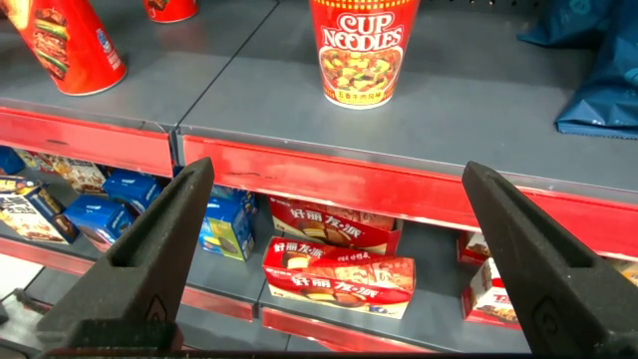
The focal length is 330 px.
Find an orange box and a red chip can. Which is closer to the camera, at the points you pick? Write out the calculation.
Orange box: at (340, 227), depth ≈ 60.9 cm
Red chip can: at (58, 25), depth ≈ 27.4 cm
Comparison: 27.4 < 60.9
Closer to the camera: red chip can
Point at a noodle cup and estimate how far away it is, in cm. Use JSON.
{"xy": [362, 26], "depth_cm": 24.1}
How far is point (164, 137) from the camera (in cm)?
29.1
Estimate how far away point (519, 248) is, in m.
0.089
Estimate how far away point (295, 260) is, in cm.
53.9
